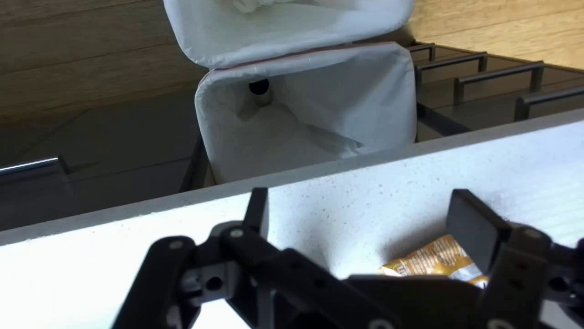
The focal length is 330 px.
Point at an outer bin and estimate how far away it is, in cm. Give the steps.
Position in the image: (292, 32)
Endpoints: (175, 34), (381, 34)
Span in the image = 381 - 175 = 206 px
True span ≈ 32.1 cm
Depth = focal length · true span / span in the image = 330 · 32.1 / 206 = 51.4 cm
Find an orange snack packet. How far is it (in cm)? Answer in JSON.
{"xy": [434, 255], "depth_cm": 42.8}
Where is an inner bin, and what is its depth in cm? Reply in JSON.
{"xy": [356, 91], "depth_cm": 61.5}
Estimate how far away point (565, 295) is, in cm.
11.3
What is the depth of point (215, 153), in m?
0.579
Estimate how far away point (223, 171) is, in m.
0.594
